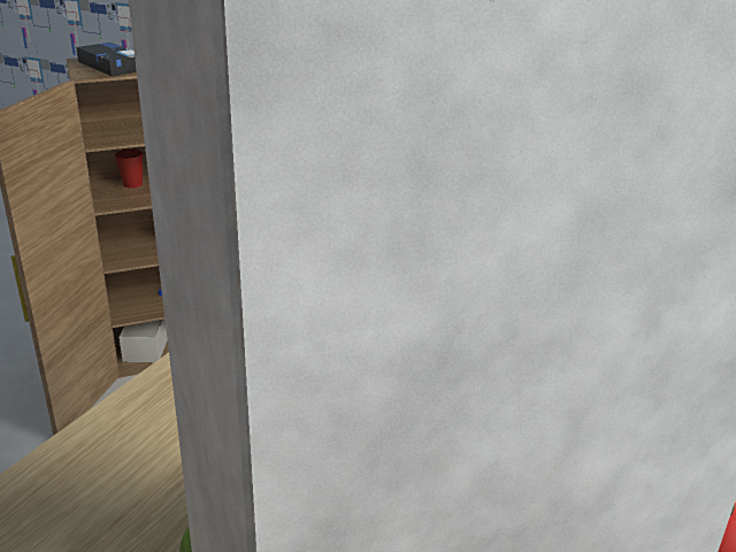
**Say the depth of the spot at pixel (190, 551).
A) 57.9cm B) 242.7cm C) 118.6cm D) 496.9cm**
A)

**Work out whether the spot at pixel (449, 531) or the spot at pixel (501, 122) is the more distant one.
A) the spot at pixel (449, 531) B) the spot at pixel (501, 122)**
A)

**What distance separates the spot at pixel (190, 551) from the spot at pixel (137, 171)?
A) 58.5cm B) 96.5cm C) 159.1cm**
C)

**I want to know how far the spot at pixel (277, 155) is from the spot at pixel (520, 4).
A) 5.6cm B) 3.4cm C) 9.2cm D) 2.1cm**
C)

**Measure the spot at pixel (449, 531) to the spot at pixel (501, 122), straight line.
A) 12.5cm B) 19.4cm**
B)

**What's the distance to the spot at pixel (277, 155) from the camera position?
A) 11.0cm B) 52.9cm C) 24.1cm**
C)

